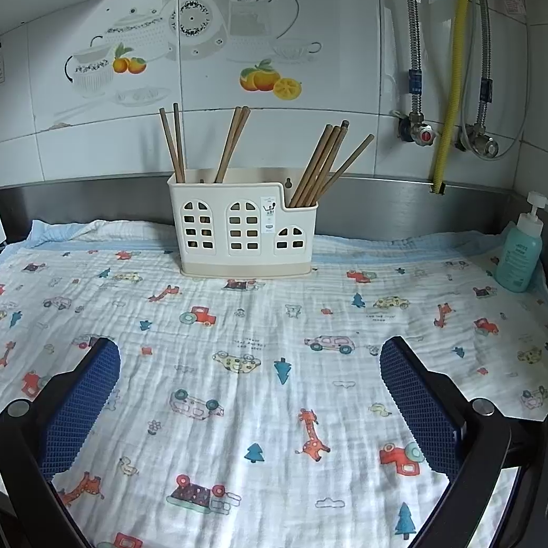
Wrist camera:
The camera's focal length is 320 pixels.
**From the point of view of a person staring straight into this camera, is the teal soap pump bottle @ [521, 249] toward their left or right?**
left

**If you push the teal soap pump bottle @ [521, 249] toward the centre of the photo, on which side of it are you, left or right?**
right

